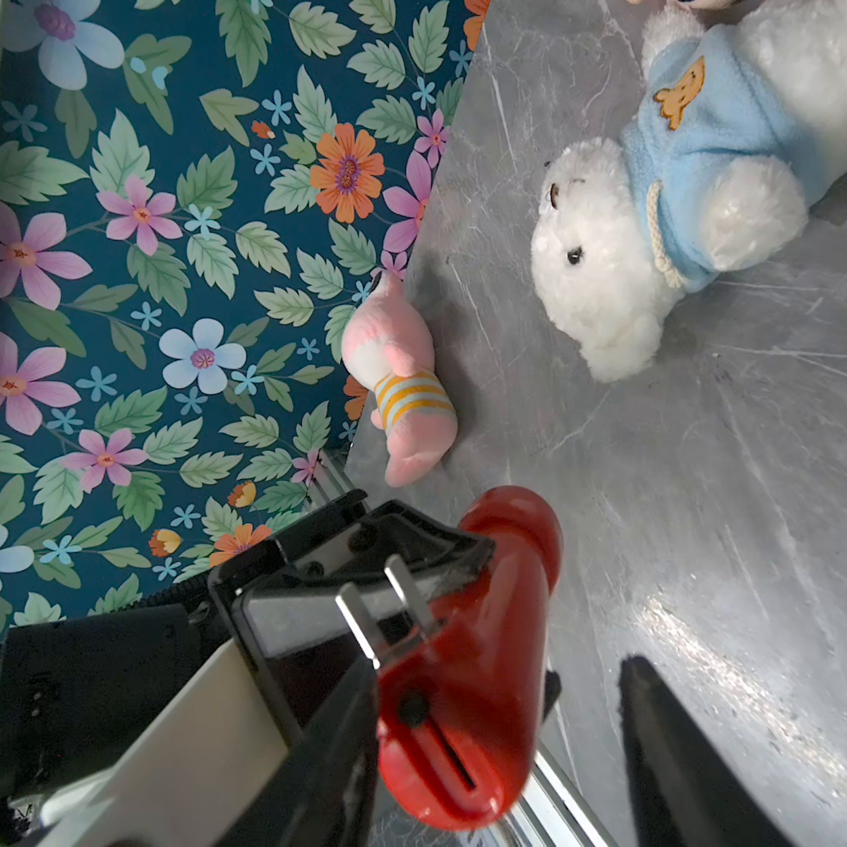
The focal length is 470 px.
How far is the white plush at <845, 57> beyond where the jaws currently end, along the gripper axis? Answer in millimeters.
179mm
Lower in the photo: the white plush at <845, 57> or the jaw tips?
The jaw tips
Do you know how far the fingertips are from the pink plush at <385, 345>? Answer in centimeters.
38.5cm
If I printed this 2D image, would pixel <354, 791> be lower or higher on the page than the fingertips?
Lower
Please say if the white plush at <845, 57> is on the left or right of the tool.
Right
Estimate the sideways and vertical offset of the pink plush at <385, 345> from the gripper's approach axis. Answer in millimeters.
102mm left and 60mm down
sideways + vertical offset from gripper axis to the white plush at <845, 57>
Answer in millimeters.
147mm right and 124mm up
